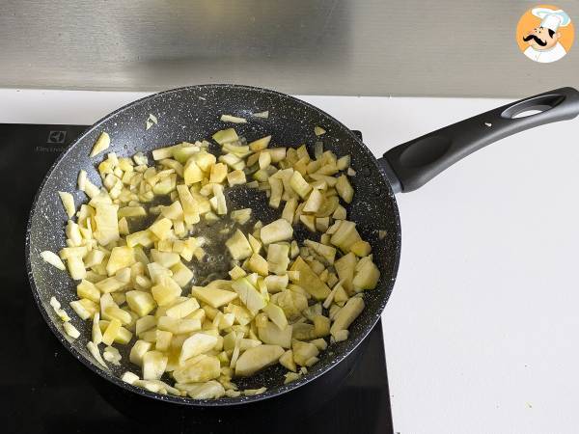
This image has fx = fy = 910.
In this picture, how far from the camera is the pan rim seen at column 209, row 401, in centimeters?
About 67.0 cm
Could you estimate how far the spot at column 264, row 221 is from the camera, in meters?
About 0.834 m
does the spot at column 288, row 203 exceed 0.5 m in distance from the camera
Yes
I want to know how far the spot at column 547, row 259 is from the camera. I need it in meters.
About 0.796 m
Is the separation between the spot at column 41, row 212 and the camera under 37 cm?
No
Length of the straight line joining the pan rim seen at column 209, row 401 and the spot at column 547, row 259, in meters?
About 0.327 m
